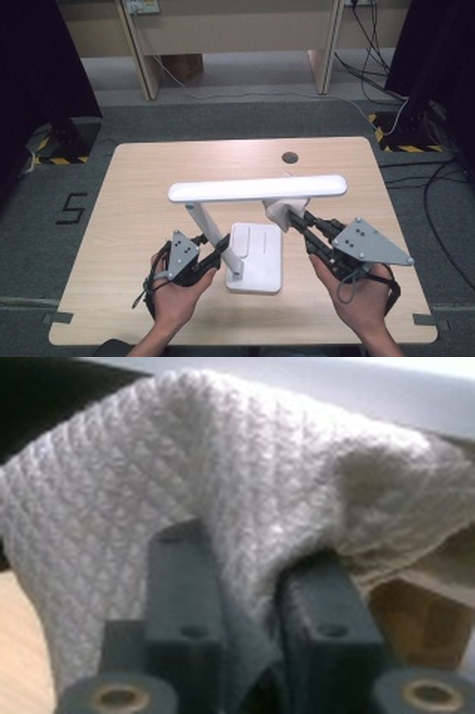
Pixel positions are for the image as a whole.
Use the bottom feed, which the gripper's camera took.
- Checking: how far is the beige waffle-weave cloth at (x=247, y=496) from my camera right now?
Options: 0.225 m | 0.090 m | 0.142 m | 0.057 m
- 0.090 m
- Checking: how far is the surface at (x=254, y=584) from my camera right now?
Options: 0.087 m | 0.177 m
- 0.087 m
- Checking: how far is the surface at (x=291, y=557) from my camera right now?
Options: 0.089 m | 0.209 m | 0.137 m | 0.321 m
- 0.089 m
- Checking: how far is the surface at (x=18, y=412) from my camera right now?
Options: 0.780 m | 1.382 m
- 1.382 m
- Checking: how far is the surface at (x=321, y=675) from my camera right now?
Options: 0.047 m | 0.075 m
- 0.075 m
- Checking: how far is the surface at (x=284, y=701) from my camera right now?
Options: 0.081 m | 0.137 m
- 0.081 m
